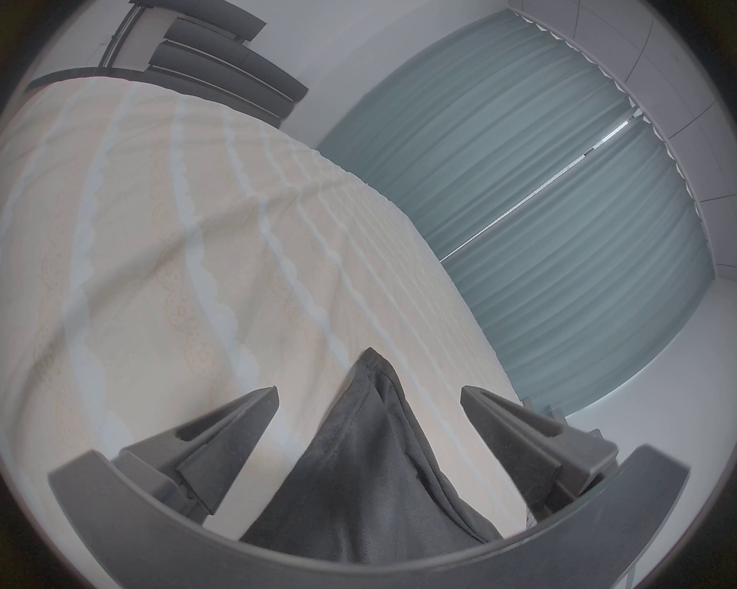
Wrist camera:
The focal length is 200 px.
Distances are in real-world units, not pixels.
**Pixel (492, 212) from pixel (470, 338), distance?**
104.4cm.

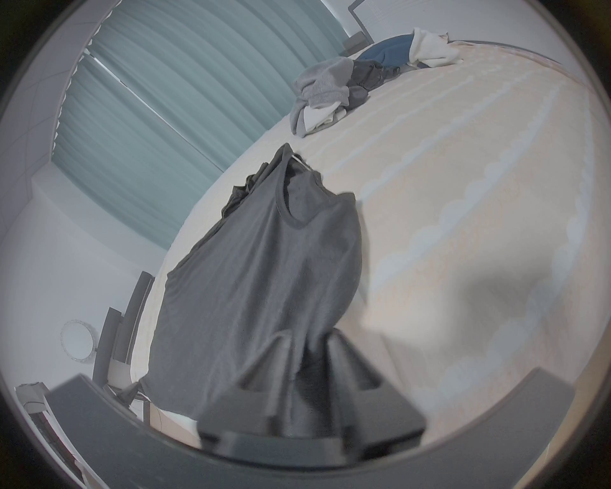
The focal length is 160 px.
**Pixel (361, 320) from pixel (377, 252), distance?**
4.9cm.

